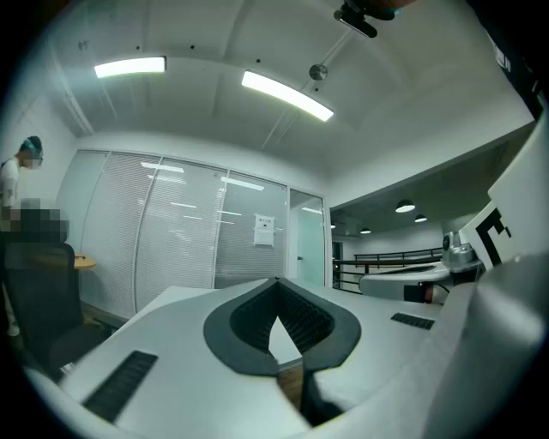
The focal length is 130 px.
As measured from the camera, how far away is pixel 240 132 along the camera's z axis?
7.552ft

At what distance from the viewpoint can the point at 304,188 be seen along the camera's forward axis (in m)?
2.719

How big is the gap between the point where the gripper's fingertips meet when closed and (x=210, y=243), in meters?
1.830

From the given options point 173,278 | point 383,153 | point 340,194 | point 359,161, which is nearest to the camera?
point 173,278

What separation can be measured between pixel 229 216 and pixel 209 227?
329 mm

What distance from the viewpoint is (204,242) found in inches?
64.07

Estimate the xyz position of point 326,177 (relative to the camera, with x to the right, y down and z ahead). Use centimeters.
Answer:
(128.4, -97.8, 313.7)

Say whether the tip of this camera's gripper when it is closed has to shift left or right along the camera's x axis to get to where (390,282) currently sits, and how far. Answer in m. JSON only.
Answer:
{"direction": "right", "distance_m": 0.103}

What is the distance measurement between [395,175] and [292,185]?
6.055ft

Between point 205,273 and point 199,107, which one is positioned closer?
point 205,273

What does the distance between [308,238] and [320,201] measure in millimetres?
897

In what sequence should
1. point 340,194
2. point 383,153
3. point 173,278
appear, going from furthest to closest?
point 340,194 > point 383,153 > point 173,278

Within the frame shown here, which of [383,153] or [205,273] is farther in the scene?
[383,153]

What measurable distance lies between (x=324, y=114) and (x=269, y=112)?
125.6 centimetres

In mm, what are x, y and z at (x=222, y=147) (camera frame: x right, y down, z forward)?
(-959, -1218, 2066)

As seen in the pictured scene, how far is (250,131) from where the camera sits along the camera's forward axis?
2404mm

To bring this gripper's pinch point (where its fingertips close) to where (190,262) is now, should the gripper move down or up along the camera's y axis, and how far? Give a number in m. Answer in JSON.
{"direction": "down", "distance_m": 0.570}

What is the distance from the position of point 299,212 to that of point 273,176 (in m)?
0.908

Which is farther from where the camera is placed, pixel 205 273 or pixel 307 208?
pixel 307 208

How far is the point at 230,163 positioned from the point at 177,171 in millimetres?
870

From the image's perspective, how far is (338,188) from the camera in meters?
2.780

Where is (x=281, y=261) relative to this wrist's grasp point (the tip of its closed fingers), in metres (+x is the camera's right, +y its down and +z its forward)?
(0.083, 0.701, 1.979)

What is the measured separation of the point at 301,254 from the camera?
3.043m

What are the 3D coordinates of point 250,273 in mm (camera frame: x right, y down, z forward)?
(-378, 865, 1814)

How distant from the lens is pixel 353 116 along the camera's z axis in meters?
2.007

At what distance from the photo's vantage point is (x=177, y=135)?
5.629 feet

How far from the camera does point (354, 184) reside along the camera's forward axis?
2395 mm
